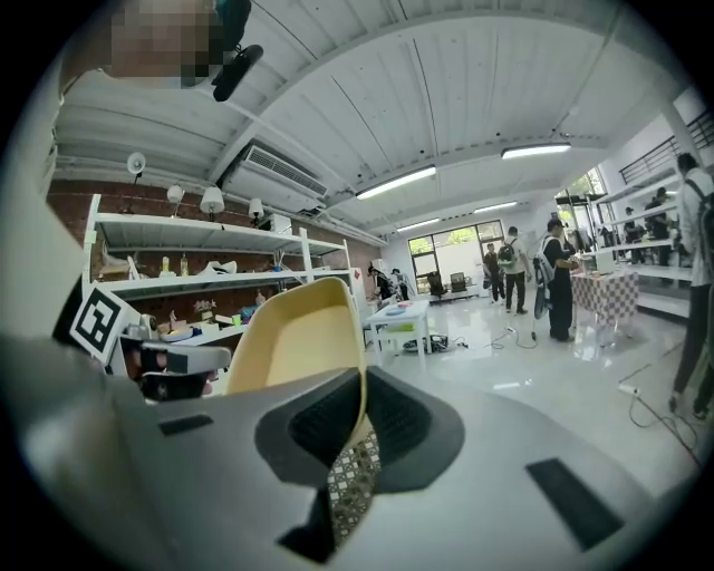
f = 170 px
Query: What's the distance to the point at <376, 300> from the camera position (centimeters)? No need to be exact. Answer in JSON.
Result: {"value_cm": 407}
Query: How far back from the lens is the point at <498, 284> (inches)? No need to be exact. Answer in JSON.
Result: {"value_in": 146}
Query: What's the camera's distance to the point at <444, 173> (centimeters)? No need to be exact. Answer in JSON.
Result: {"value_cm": 262}
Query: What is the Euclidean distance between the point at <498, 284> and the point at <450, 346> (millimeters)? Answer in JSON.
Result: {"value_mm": 2745}
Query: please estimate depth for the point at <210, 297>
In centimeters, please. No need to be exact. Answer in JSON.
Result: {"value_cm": 140}
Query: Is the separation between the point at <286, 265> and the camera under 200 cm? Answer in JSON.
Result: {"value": false}
